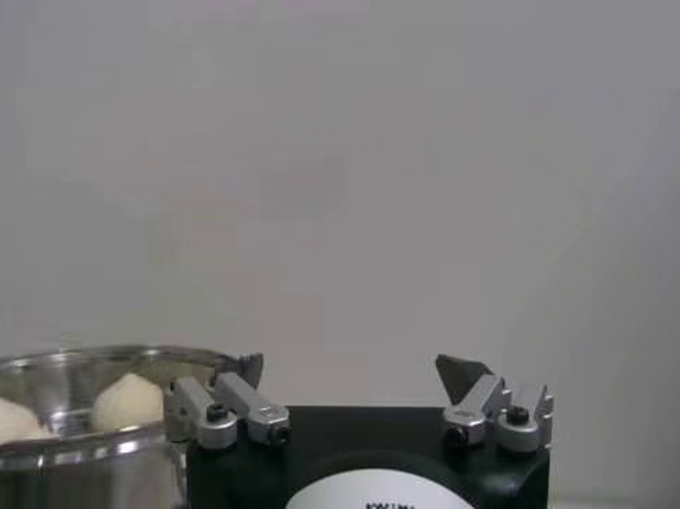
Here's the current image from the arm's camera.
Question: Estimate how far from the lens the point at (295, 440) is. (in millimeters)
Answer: Estimated at 152 mm.

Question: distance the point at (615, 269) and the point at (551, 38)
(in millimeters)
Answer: The distance is about 303 mm.

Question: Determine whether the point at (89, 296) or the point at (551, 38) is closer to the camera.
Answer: I'd say the point at (551, 38).

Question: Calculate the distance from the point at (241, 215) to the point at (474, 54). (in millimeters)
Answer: The distance is about 382 mm.

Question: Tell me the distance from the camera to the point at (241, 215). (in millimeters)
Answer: Depth: 655 mm.

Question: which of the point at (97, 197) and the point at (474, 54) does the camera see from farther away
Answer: The point at (97, 197) is the farther one.

